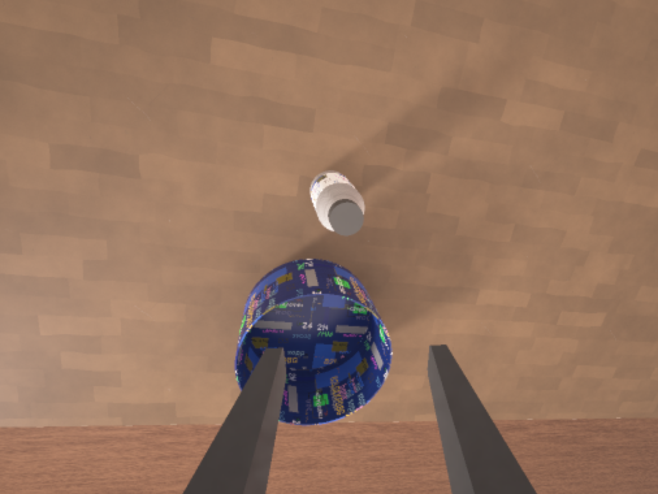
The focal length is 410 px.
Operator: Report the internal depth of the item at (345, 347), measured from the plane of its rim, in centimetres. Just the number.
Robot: 9.7
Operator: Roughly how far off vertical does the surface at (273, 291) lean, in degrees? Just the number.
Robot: 1
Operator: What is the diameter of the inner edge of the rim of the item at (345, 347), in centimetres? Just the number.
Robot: 15.8
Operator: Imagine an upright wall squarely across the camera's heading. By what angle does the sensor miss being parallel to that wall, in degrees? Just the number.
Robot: 69
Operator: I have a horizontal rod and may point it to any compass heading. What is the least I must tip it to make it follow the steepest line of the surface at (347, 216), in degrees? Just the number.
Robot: 0
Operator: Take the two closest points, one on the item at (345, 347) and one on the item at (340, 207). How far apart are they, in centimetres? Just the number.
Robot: 5.7
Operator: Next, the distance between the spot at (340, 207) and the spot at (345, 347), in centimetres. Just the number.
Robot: 24.6
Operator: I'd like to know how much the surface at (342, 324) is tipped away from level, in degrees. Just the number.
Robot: 0
